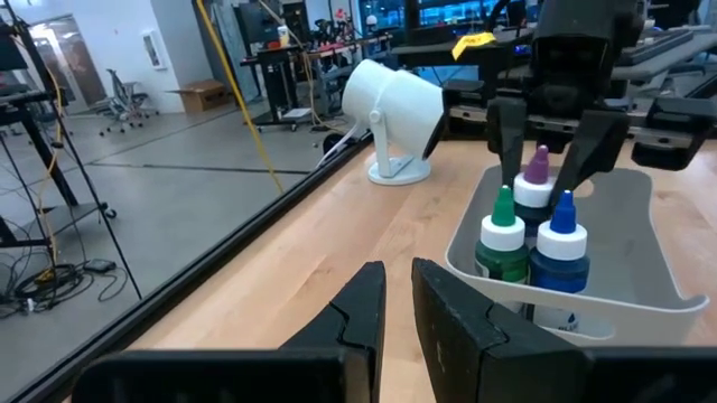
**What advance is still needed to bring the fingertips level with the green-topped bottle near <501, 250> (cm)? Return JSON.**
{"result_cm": 11.1}

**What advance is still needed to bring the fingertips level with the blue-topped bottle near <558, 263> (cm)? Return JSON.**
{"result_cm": 9.8}

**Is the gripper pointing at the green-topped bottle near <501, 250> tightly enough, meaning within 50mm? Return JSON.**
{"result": false}

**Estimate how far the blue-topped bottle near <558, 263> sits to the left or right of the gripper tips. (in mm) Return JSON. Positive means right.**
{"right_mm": 109}

